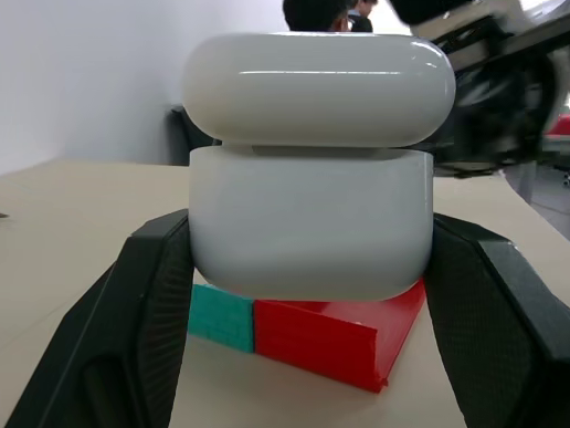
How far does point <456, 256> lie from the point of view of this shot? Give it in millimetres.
About 82 millimeters

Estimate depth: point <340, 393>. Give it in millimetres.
About 257 millimeters

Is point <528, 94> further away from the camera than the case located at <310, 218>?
Yes

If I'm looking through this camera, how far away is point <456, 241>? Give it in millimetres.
About 83 millimeters

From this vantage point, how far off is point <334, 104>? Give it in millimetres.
About 79 millimeters

